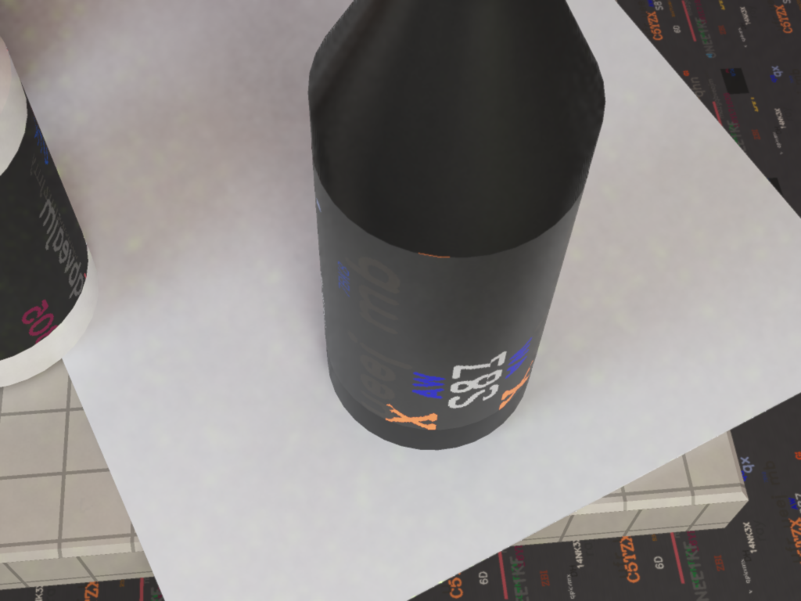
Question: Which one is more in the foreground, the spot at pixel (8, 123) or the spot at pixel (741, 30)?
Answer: The spot at pixel (8, 123)

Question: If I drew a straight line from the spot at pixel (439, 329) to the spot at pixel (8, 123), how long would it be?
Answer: Around 11.2 cm

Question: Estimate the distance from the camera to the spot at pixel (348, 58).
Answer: Around 21.1 cm

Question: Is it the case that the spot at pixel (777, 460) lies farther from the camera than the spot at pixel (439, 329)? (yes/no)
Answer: Yes

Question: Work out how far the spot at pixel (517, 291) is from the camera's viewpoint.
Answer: Around 24.8 cm

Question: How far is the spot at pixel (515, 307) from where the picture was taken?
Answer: Around 25.5 cm

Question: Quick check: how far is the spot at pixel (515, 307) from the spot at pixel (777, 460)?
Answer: Around 92.2 cm

